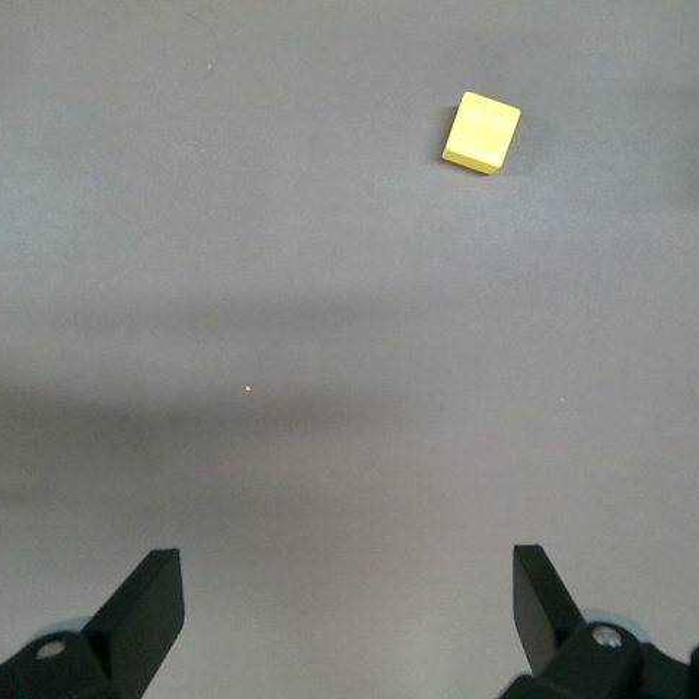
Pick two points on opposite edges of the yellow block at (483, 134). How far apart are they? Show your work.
Real size ≈ 4.9 cm
Edges: (453, 124), (509, 143)
Size in the image = √((509 − 453)² + (143 − 124)²) = 59 px
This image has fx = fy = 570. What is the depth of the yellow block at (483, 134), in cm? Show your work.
Distance = focal length × real size ÷ size in the image = 570 × 4.9 ÷ 59 = 47.3 cm
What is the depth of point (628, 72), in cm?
48.8
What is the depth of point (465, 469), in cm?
56.3
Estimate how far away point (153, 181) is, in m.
0.520
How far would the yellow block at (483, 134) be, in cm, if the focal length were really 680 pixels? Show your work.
Distance = focal length × real size ÷ size in the image = 680 × 4.9 ÷ 59 = 56.5 cm
